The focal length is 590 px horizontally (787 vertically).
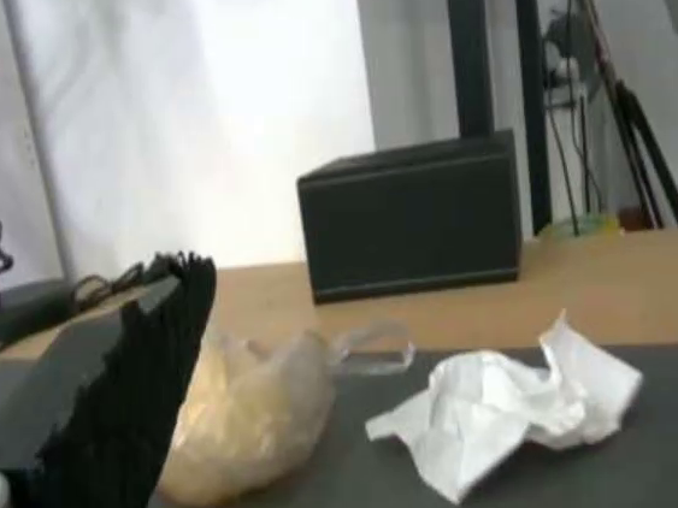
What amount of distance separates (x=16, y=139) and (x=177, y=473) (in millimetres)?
779

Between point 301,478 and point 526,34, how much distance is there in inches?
44.05

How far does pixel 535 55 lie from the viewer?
4.156 ft

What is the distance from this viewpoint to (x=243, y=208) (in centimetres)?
81.7

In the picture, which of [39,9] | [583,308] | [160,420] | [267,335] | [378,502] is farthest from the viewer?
[39,9]

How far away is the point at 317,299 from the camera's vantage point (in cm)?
57.8

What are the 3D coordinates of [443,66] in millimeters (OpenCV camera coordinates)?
(167, -222, 925)

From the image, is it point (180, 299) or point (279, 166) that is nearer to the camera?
point (180, 299)

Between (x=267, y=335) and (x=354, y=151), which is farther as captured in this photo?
(x=354, y=151)

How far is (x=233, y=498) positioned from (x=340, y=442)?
64mm

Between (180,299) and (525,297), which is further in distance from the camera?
(525,297)

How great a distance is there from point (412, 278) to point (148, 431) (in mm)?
457

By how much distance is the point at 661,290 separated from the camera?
43.3 centimetres

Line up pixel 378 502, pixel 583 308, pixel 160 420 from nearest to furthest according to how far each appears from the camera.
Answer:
pixel 160 420, pixel 378 502, pixel 583 308

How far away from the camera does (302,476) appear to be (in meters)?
0.318

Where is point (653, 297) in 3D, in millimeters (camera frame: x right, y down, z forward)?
(243, 25, 427)

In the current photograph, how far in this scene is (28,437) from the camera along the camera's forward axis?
7.8 centimetres

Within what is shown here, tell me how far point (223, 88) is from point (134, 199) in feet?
0.692

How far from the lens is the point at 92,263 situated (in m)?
0.973

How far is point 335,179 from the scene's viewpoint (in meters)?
0.547

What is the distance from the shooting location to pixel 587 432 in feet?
0.909

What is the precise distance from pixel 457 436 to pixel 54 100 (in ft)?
2.773

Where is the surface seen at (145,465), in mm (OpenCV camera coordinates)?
(-30, 25, 96)
